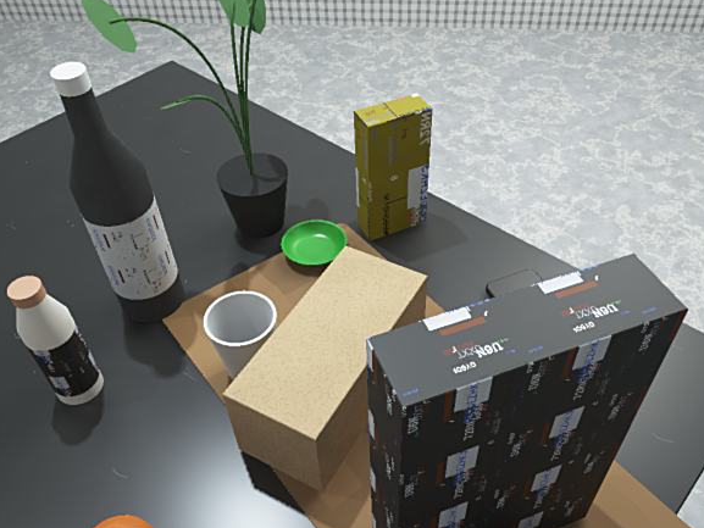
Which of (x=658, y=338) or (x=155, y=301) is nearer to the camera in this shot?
(x=658, y=338)

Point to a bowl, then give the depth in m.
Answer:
(314, 243), 0.886 m

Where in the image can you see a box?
(508,413)

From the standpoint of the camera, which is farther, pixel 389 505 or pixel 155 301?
pixel 155 301

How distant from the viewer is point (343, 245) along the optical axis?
0.865 metres

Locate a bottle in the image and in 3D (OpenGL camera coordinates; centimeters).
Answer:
(117, 205), at (-23.3, 5.8, -68.4)

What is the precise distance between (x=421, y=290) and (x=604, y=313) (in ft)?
1.010

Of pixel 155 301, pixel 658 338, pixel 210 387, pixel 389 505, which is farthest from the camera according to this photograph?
pixel 155 301

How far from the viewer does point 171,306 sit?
805mm

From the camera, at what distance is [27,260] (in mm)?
892

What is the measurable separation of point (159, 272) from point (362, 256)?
0.758 feet

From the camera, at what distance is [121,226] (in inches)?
27.61

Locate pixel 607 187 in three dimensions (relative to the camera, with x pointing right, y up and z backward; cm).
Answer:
(91.7, 27.6, -243.4)

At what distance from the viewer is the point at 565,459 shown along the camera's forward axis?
0.498m

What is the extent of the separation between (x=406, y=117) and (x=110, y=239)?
354 mm

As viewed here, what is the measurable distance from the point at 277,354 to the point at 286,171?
0.311 meters

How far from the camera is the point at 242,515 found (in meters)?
0.630

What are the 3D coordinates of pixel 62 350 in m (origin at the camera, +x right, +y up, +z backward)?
(-0.285, -0.086, -0.671)

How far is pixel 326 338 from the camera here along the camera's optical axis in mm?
650

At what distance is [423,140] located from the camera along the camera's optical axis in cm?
82.4
